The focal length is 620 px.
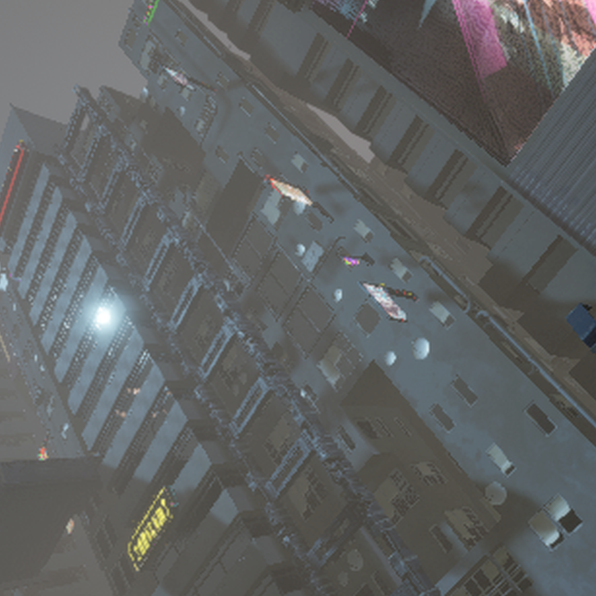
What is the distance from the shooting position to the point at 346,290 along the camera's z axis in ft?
96.2

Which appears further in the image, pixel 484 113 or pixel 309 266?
pixel 484 113

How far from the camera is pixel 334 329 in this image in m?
29.5

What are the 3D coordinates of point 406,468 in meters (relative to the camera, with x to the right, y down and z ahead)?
(5.01, 7.84, 27.20)

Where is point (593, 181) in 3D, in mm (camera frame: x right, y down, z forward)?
(9610, -3694, 20012)

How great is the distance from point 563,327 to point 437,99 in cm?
2674

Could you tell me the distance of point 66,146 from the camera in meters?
48.4

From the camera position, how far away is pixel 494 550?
22.4 m

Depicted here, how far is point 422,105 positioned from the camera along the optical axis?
84.1 ft

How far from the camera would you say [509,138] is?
43.9 meters

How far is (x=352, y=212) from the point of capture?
29732 mm

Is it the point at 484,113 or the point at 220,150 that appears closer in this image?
the point at 220,150

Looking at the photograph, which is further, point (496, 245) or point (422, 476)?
point (422, 476)

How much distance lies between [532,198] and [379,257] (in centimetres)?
817

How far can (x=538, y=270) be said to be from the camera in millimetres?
24542

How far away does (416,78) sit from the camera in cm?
4313

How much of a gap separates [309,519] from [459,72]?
3211 cm

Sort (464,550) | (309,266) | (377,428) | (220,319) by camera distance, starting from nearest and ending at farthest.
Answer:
(464,550)
(377,428)
(309,266)
(220,319)

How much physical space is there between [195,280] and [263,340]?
619 centimetres

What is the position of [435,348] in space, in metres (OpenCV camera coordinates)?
(5.77, 2.15, 25.23)

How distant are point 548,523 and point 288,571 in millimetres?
12445

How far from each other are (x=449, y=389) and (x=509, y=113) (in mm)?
27073

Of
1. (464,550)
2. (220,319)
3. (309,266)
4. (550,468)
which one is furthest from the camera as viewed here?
(220,319)
